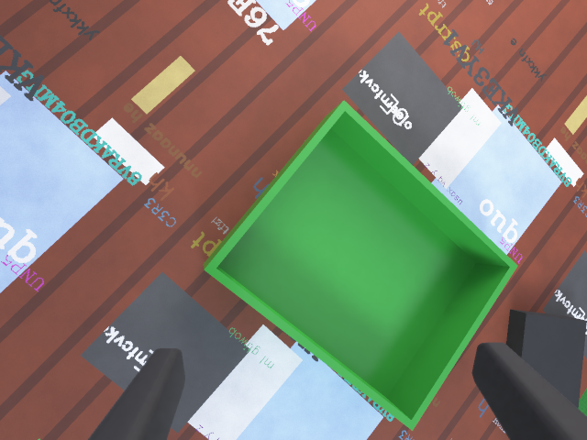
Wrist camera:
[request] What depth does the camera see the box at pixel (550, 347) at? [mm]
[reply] About 399 mm.
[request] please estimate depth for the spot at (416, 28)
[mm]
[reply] Depth: 394 mm.
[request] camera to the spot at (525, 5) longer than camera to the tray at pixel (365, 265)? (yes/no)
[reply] yes
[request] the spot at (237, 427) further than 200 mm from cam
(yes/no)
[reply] yes
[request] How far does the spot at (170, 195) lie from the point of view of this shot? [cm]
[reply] I'd say 32.8 cm.
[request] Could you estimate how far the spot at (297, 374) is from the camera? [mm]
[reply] Roughly 353 mm.
